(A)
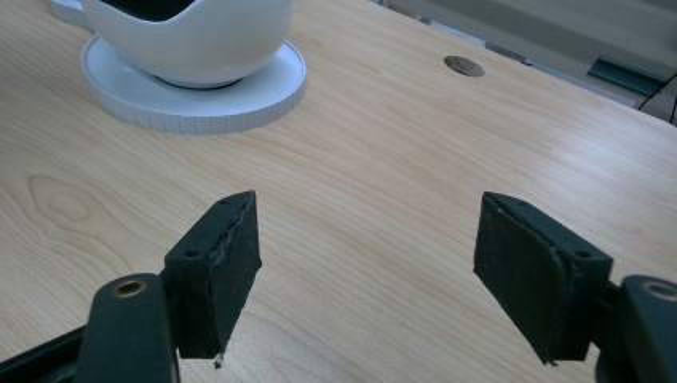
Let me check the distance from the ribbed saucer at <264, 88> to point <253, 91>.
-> 1.0 centimetres
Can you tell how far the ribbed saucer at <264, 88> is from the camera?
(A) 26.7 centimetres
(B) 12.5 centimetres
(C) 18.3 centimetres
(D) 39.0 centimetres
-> A
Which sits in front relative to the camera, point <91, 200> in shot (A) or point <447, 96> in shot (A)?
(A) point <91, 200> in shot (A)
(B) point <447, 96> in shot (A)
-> A
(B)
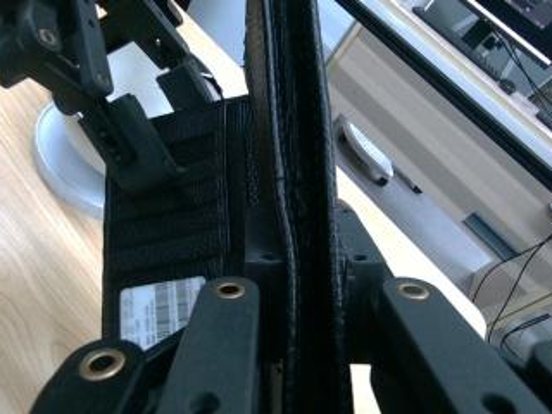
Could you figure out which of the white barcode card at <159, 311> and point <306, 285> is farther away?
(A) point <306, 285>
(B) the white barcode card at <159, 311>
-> B
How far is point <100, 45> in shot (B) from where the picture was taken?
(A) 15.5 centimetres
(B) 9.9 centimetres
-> A
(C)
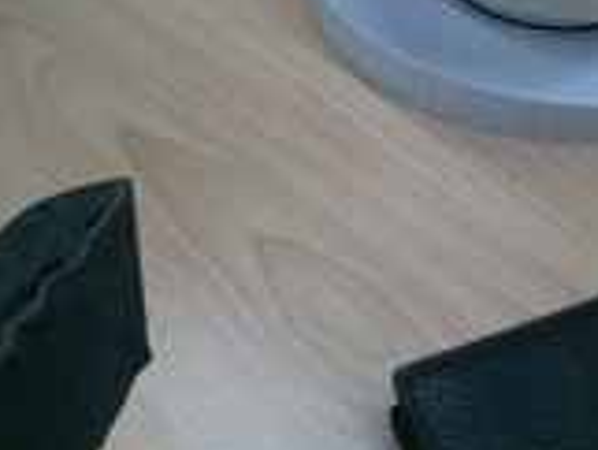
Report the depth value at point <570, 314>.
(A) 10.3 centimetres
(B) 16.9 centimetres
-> B
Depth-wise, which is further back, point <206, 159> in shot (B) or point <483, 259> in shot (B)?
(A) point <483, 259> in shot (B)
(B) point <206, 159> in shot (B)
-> A
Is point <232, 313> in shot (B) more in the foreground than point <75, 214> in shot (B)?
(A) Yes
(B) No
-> A
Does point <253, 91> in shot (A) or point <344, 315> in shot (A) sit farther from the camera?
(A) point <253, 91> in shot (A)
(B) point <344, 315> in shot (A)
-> A
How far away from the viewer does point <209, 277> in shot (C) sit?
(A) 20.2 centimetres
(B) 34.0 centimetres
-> A
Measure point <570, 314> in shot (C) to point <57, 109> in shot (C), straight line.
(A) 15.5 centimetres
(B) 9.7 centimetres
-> A
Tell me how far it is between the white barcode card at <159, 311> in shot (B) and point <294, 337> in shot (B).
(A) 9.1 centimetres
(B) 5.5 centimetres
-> A
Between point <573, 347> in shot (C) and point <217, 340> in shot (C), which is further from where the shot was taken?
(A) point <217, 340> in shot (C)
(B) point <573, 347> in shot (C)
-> A
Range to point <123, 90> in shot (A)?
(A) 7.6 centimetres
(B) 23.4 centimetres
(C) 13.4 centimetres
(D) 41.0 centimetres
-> B
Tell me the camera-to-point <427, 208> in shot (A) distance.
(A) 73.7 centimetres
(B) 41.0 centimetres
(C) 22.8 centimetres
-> C
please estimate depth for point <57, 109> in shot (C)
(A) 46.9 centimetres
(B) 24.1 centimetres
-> B
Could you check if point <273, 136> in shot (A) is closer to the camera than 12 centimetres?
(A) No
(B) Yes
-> A
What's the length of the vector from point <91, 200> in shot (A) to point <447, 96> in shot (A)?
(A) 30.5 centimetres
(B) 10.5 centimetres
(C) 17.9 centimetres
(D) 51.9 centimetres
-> A
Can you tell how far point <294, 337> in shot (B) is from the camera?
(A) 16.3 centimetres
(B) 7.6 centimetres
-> B
